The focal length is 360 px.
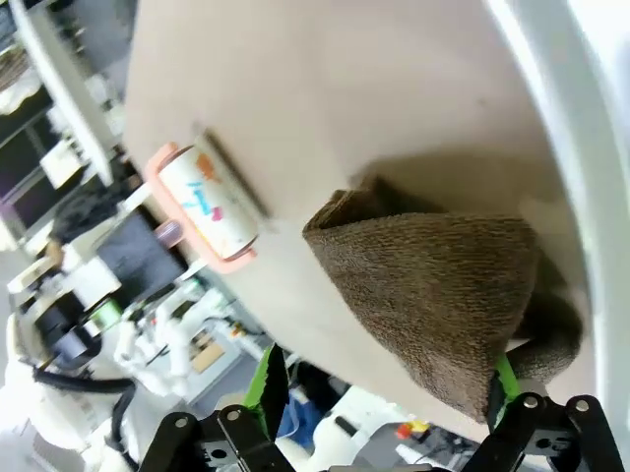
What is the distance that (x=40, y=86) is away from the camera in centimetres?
399.0

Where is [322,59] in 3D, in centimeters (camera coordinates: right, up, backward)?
(0.6, 9.1, -15.9)

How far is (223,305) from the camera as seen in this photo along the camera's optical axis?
81.39 inches

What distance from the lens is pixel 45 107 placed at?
13.830ft

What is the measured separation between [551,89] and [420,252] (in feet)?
0.238

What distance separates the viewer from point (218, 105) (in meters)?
0.268

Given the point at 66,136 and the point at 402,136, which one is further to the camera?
the point at 66,136

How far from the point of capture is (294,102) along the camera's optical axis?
0.199 meters

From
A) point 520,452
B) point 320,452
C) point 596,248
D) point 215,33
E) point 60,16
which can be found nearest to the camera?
point 520,452

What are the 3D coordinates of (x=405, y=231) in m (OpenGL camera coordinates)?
(0.035, 0.006, -0.128)

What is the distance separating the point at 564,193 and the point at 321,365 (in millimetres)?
614

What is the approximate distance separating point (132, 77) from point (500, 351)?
0.459 m

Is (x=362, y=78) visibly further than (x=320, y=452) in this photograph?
No

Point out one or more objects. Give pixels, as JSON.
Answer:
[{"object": "cloth", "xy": [443, 285]}]

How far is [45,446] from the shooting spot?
187.7 centimetres

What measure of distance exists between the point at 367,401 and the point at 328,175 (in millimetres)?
636

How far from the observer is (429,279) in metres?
0.125

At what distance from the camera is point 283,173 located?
0.877 ft
